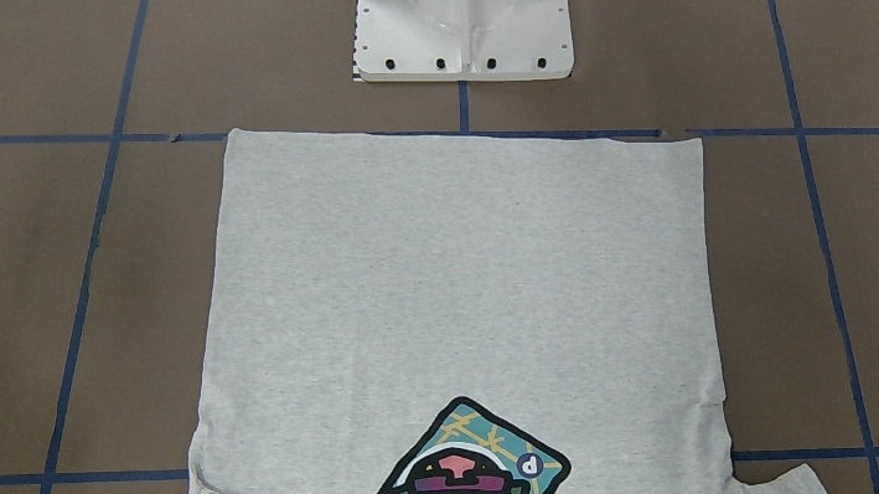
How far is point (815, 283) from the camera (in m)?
0.94
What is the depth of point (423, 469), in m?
0.82
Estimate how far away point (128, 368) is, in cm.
85.8
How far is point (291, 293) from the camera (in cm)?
89.8
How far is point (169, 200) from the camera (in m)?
0.94
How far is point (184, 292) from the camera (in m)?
0.90
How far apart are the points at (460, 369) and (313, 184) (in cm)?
28.1
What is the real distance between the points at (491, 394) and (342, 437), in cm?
15.2
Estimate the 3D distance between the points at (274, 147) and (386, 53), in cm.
17.7
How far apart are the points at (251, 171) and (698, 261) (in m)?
0.51
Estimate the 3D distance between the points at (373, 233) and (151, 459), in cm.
32.2
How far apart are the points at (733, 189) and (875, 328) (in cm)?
22.1
